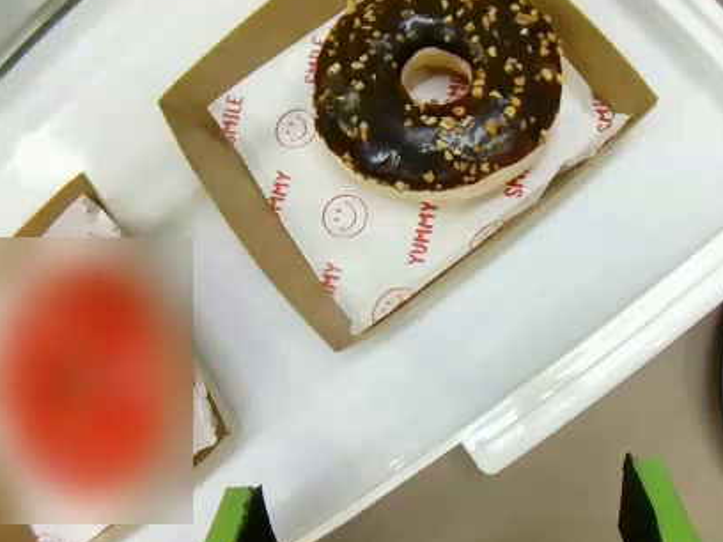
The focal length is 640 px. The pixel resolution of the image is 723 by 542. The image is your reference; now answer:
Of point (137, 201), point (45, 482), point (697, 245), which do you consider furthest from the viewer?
point (137, 201)

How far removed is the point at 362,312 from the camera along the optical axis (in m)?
0.242

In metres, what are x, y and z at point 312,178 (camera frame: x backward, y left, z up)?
(-0.258, 0.020, 0.038)

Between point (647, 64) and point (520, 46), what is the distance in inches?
2.40

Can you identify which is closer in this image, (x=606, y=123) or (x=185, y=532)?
(x=606, y=123)

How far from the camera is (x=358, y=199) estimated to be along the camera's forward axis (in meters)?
0.252

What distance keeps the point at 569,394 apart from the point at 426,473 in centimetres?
6.5

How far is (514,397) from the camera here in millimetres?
208

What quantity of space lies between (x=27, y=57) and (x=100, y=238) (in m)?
0.129

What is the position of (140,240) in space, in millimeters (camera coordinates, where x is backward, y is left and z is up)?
(-277, 99, 14)

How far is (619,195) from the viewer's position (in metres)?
0.227

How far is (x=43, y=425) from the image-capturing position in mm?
238

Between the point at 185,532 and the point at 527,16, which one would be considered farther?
the point at 185,532

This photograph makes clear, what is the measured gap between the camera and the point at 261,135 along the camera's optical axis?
265mm

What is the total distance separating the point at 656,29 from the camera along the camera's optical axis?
22.6cm

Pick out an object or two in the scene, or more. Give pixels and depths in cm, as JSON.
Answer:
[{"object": "chocolate donut", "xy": [438, 82], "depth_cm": 23.8}]

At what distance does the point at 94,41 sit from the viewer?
1.005 ft
